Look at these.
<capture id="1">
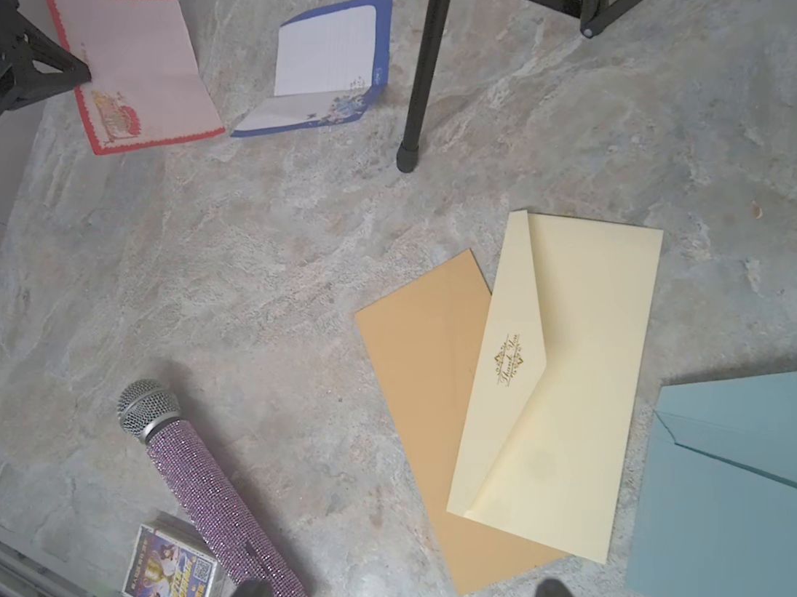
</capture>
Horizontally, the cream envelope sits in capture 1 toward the right.
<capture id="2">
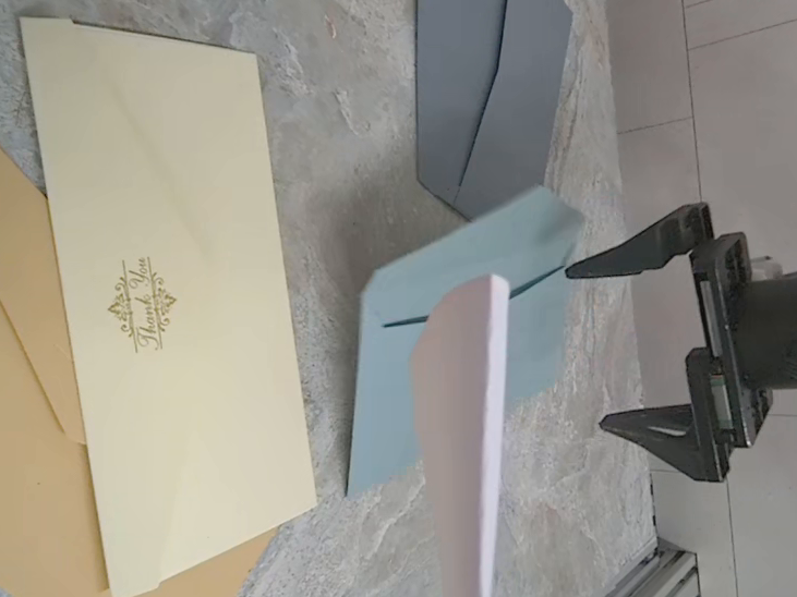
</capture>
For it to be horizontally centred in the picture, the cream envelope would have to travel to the right.
